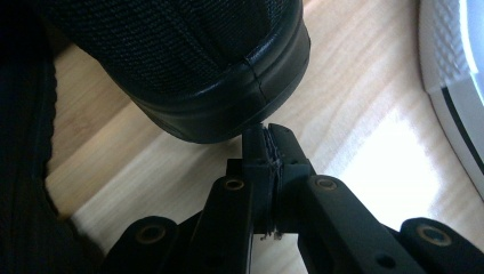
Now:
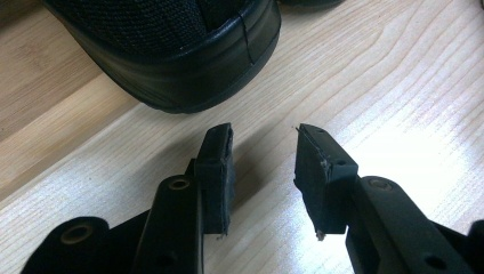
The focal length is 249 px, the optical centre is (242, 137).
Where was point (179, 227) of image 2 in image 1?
on the gripper
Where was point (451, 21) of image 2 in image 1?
[387, 109]
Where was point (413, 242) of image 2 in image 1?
on the gripper
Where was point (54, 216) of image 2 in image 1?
out of view
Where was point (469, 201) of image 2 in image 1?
out of view
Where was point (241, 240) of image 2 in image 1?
out of view
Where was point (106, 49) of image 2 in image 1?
on the gripper
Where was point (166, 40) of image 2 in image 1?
on the gripper
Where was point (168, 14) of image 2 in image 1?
on the gripper
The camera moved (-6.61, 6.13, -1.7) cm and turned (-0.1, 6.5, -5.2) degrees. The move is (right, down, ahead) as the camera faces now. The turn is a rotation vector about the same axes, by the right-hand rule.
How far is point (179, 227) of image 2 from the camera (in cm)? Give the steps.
Same point in image 1: it moves with the camera, so can't triangulate
Depth by eye: about 5.7 cm
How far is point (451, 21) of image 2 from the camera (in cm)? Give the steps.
Same point in image 1: (387, 109)
Lens distortion: small
With the camera's turn undone = (387, 109) rotated by (0.1, -6.5, 5.2) degrees = (353, 121)
Disparity in y = 121 - 21 = 100 px
Pixels from centre = 121 - 137 = -16 px
Depth = (focal length * move down - pixels from centre * move ahead) / disparity = (249 * 6.13 - (-16) * (-1.7)) / 100 = (1526.37 - 27.2) / 100 = 1499.17 / 100 = 15.0 cm
